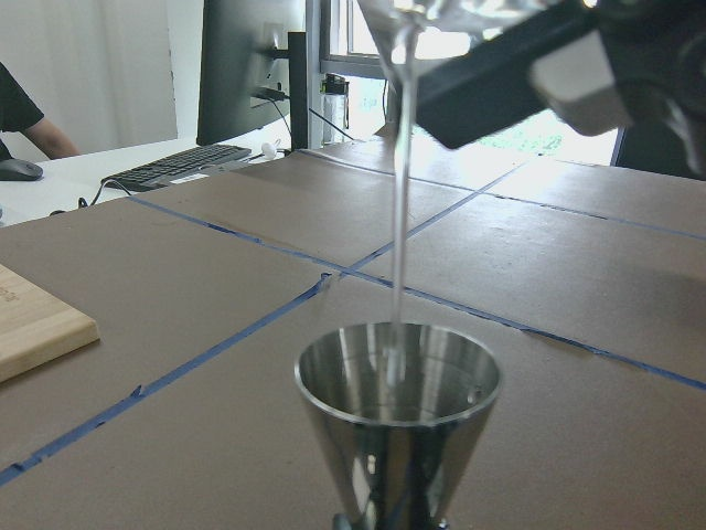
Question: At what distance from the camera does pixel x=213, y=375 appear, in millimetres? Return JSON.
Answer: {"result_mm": 386}

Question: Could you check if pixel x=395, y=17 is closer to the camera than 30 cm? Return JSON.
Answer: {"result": true}

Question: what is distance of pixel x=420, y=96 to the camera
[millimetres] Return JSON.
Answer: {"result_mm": 111}

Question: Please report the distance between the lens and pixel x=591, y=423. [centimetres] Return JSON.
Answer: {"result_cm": 35.6}

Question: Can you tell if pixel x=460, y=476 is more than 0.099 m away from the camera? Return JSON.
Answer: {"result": true}

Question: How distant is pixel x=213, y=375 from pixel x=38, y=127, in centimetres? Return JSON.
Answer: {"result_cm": 153.3}

